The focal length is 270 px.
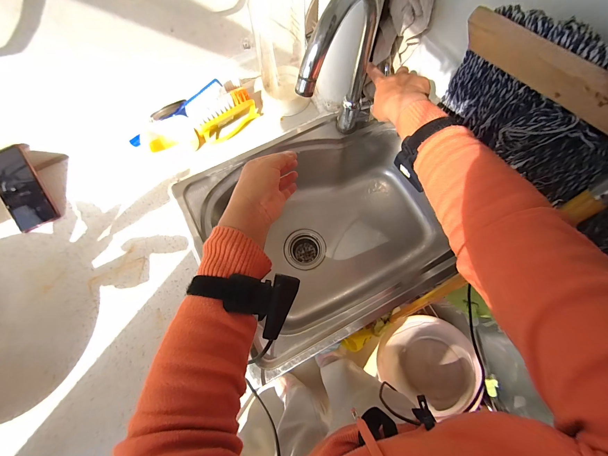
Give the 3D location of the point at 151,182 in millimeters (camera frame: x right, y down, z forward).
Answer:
(-322, -95, 572)

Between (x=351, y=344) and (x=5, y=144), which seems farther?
(x=351, y=344)

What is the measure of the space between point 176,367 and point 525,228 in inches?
12.22

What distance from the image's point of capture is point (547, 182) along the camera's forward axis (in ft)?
1.134

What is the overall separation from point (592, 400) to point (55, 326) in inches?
27.78

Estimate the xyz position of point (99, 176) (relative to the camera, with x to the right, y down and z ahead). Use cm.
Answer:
(-43.1, -10.8, 57.0)

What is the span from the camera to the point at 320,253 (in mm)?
710

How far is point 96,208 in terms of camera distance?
1.807 ft

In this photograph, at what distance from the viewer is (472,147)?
296 mm

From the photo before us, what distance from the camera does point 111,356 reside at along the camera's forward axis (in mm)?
471

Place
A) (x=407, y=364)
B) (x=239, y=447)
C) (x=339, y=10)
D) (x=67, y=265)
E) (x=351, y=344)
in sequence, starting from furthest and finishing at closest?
(x=407, y=364)
(x=351, y=344)
(x=67, y=265)
(x=339, y=10)
(x=239, y=447)

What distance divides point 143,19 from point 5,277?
0.551 metres

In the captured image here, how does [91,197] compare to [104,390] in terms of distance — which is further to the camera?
[91,197]

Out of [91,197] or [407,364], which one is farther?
[407,364]

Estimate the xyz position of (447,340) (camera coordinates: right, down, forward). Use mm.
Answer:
(616, 485, 1164)

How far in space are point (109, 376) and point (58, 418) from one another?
0.284 feet

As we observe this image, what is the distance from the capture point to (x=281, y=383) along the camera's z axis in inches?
46.85

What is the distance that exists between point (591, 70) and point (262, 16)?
51.2cm

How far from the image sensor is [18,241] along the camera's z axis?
1.739 feet

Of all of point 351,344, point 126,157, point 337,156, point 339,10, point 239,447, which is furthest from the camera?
point 351,344

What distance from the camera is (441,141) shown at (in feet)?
1.042

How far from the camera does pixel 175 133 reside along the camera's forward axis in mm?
577

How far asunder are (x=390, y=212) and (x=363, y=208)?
7.8 centimetres
